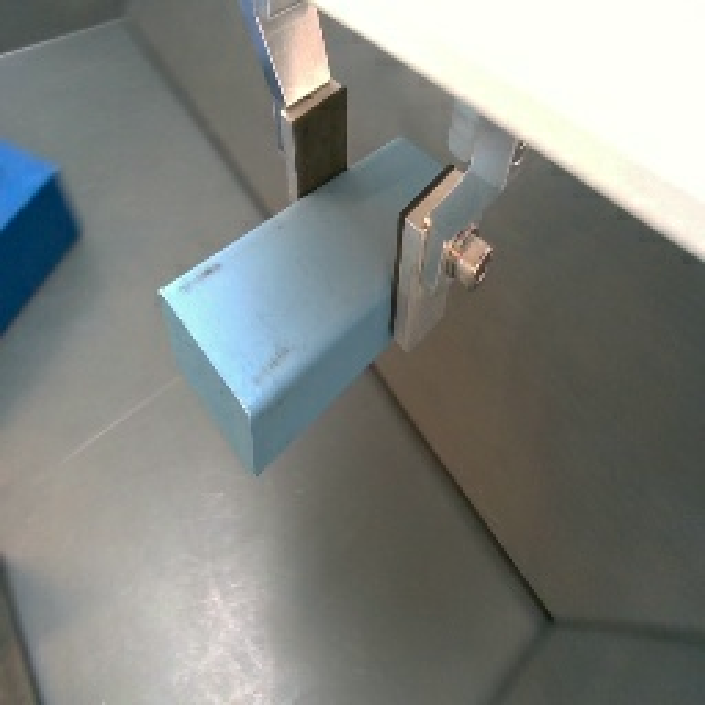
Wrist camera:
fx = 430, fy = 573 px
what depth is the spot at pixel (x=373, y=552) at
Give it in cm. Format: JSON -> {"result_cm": 27.7}
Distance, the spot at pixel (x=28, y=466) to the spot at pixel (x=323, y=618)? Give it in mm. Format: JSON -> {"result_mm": 206}
